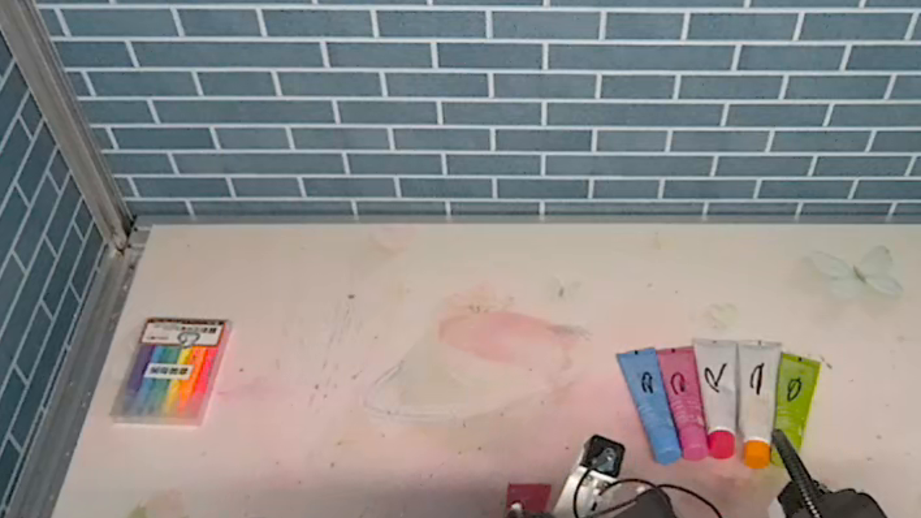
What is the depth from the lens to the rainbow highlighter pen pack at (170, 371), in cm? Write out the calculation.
Actual size ≈ 12.5 cm
Edges: (157, 425), (184, 317)
Size in pixels = √((184 − 157)² + (425 − 317)²) = 111 px
Focal length ≈ 960 px
Depth = focal length × actual size ÷ size in pixels = 960 × 12.5 ÷ 111 = 108.1 cm
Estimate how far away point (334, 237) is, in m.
1.227
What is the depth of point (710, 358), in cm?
108.4
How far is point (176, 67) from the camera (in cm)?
108.9
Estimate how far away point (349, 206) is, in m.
1.257
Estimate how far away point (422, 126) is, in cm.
115.4
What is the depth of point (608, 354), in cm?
109.4
